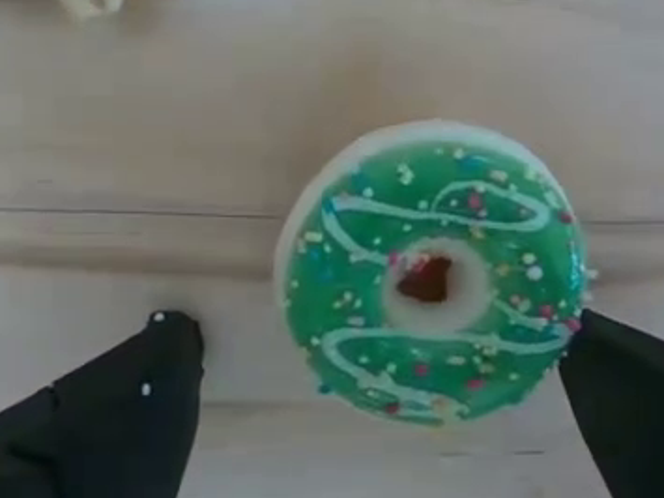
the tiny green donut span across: 4.6 cm.
